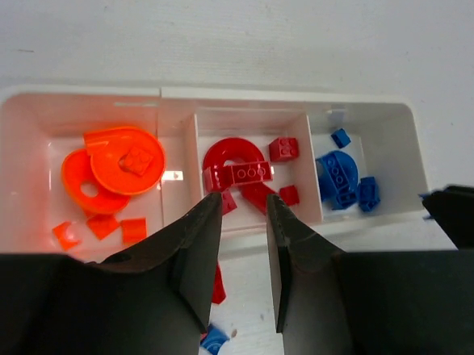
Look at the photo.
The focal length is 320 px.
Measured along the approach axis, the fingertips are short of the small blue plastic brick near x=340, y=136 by 120 millimetres.
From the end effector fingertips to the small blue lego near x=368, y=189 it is 166 millimetres.
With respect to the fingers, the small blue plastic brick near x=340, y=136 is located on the right.
